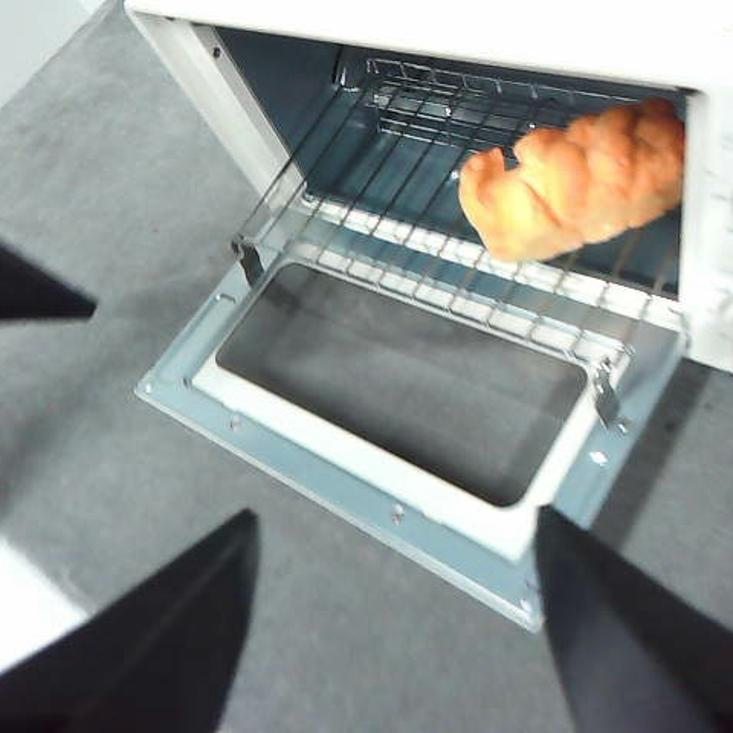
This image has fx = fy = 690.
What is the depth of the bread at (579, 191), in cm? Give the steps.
Actual size ≈ 5.6 cm
Endpoints: (561, 129), (595, 242)
Size in pixels = √((595 − 561)² + (242 − 129)²) = 118 px
Distance from the camera = focal length × actual size / size in pixels = 690 × 5.6 / 118 = 32.7 cm
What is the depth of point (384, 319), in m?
0.464
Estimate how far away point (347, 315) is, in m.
0.475
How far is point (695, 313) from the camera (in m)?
0.317
